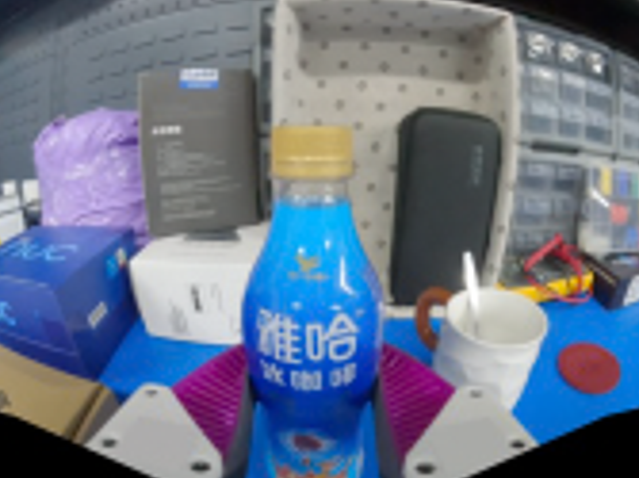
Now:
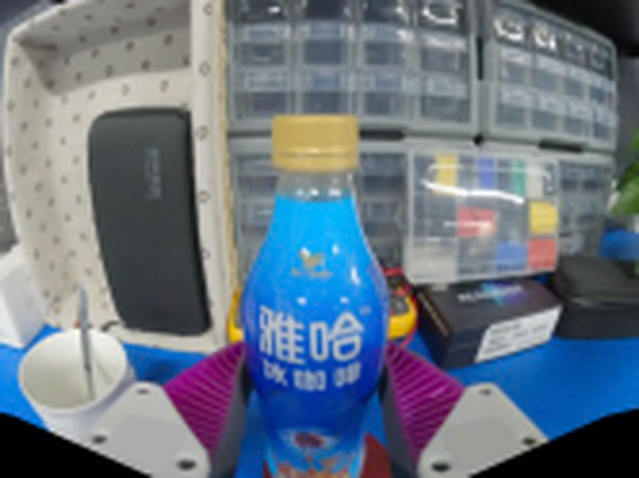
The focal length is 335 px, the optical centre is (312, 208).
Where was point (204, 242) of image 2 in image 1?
[501, 221]
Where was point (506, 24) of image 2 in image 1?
[627, 77]
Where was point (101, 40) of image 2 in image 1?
[371, 36]
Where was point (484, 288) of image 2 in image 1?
[620, 258]
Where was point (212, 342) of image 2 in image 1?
hidden
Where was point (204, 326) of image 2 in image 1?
hidden
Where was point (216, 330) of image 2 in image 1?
hidden
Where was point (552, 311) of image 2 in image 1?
out of view
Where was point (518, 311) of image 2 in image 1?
out of view
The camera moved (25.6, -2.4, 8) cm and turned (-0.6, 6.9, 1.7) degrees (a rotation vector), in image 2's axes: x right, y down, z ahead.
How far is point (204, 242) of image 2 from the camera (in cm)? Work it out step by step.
Match in image 1: (501, 221)
Lens distortion: too large to triangulate
Depth ≈ 26.7 cm
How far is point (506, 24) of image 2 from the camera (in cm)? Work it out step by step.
Match in image 1: (627, 77)
Lens distortion: too large to triangulate
Depth ≈ 29.8 cm
